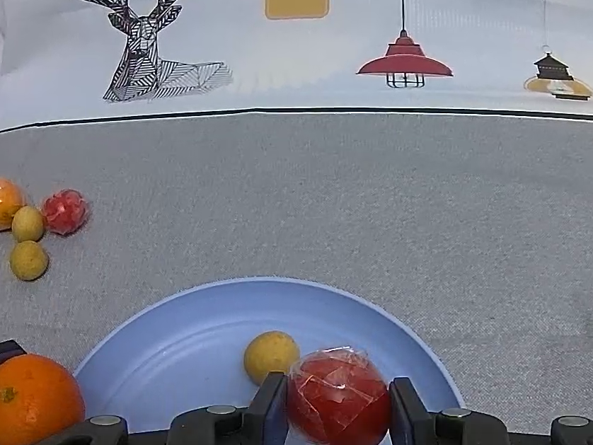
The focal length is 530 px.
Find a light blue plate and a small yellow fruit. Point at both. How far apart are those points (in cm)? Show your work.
Light blue plate: pixel (174, 359), depth ~ 26.6 cm
Small yellow fruit: pixel (272, 352), depth ~ 24.8 cm
Difference in the image plane ~ 5.6 cm
Depth difference = 26.6 - 24.8 = 1.8 cm
Total distance = sqrt(difference in the image plane**2 + depth difference**2) = sqrt(5.6**2 + 1.8**2) = 5.9 cm
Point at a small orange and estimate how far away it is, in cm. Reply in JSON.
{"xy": [32, 397], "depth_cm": 14.4}
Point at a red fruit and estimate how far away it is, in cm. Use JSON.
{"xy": [339, 403], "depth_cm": 13.1}
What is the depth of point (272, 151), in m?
0.380
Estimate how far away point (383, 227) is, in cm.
32.7
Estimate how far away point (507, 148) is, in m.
0.370
